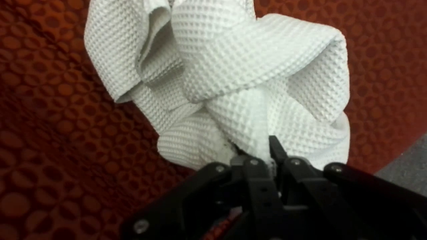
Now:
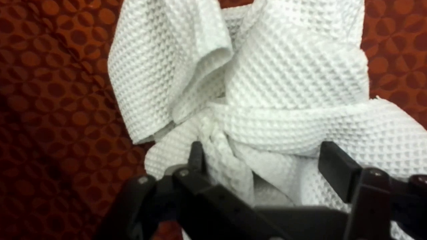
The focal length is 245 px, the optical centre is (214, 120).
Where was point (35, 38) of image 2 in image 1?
[12, 25]
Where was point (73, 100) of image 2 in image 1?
[56, 74]
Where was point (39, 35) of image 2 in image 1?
[15, 22]
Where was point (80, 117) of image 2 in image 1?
[65, 88]
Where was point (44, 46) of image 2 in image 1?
[21, 31]
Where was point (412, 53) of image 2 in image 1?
[297, 9]
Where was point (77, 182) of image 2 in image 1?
[74, 139]
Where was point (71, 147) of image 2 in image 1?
[63, 112]
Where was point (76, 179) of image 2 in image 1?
[73, 137]
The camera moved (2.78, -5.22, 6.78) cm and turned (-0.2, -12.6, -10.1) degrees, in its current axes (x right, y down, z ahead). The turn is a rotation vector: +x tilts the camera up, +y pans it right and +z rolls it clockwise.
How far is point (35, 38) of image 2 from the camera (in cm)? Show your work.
Match in image 1: (12, 25)
Lens distortion: small
With the camera's turn undone = (12, 25) rotated by (0.2, 12.6, 10.1) degrees = (106, 11)
Parallax in x = 106 - 35 = 71 px
Pixels from centre = 106 - 214 = -108 px
Depth = (focal length · move right - pixels from centre · move ahead) / parallax = (245 · 2.78 - (-108) · 6.78) / 71 = (681.1 - (-732.24)) / 71 = 1413.34 / 71 = 19.9 cm
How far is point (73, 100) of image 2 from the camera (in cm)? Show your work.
Match in image 1: (56, 74)
Lens distortion: small
With the camera's turn undone = (56, 74) rotated by (0.2, 12.6, 10.1) degrees = (133, 58)
Parallax in x = 133 - 73 = 60 px
Pixels from centre = 133 - 214 = -81 px
Depth = (focal length · move right - pixels from centre · move ahead) / parallax = (245 · 2.78 - (-81) · 6.78) / 60 = (681.1 - (-549.18)) / 60 = 1230.28 / 60 = 20.5 cm
